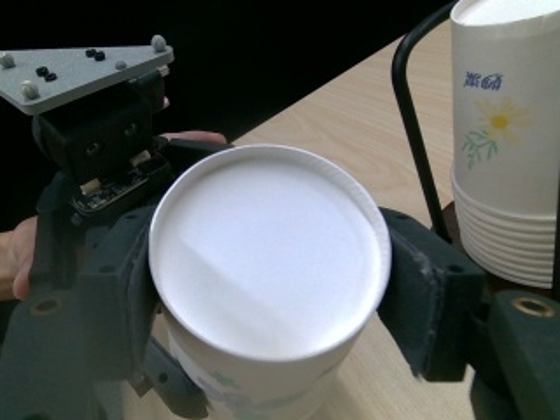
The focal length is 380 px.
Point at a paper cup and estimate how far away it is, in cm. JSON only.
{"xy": [272, 245], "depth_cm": 8.0}
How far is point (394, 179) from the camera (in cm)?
29.6
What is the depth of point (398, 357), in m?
0.19
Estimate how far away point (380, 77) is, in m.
0.44
